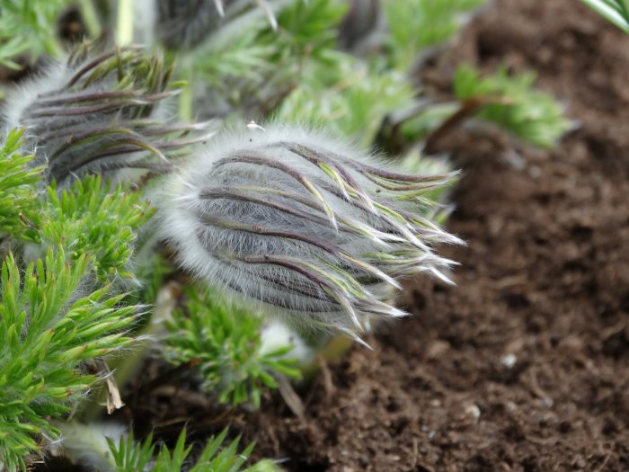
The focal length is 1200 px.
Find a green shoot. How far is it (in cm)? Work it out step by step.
Position in the image: (225, 349)
Endpoints: (176, 310), (274, 387)
Apparent size = sqrt((274 - 176)**2 + (387 - 310)**2) = 125 px
True size ~ 2.0 cm
Distance = focal length * true size / apparent size = 1200 * 2.0 / 125 = 19.2 cm
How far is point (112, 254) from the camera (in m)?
0.171
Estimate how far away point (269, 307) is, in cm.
17.6
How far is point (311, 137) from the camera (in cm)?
18.0
